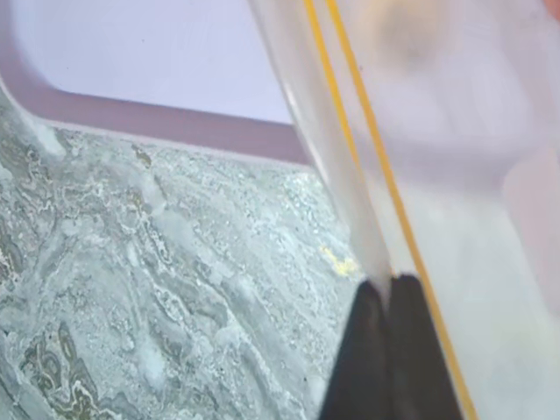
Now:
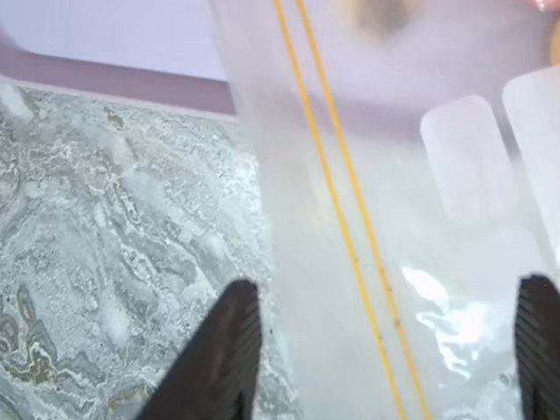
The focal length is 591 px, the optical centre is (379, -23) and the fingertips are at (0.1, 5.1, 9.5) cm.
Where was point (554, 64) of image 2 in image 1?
out of view
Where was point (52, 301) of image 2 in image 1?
[90, 339]
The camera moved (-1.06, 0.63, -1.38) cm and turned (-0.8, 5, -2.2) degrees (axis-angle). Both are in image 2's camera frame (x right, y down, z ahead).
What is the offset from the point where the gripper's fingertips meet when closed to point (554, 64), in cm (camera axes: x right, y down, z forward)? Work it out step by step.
In image 1: out of view, so can't triangulate
Depth ≈ 14.9 cm
Right of the camera = (x − centre x) × depth ÷ focal length = (554 − 379) × 14.9 ÷ 591 = 4.4 cm
Down from the camera = (y − centre y) × depth ÷ focal length = (64 − (-23)) × 14.9 ÷ 591 = 2.2 cm
Offset = (right, down, depth) − fingertips = (4.4, 2.2, 14.9) − (0.1, 5.1, 9.5) = (4.3, -2.9, 5.4) cm
Is that point where the fingertips would close? no
